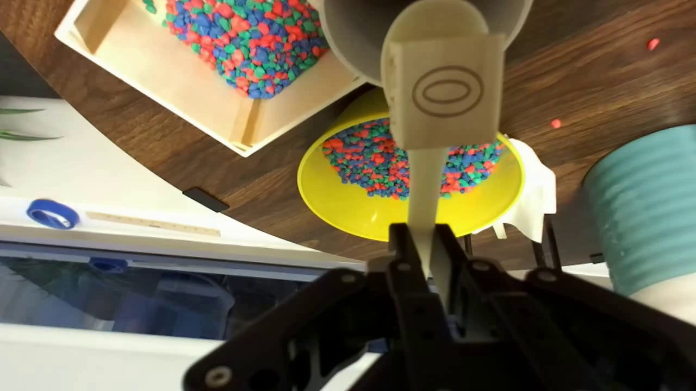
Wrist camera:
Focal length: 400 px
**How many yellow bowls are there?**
Just one

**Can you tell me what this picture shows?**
A black gripper holds a pale spoon-like utensil over a yellow bowl of red, blue and green pellets on a dark wooden table, with a light tray of similar pellets, a grey container and a ribbed teal object nearby.

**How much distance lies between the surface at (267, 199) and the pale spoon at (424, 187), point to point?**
32.6cm

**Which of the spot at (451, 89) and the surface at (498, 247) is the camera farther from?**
The surface at (498, 247)

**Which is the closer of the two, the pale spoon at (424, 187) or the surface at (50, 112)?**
The pale spoon at (424, 187)

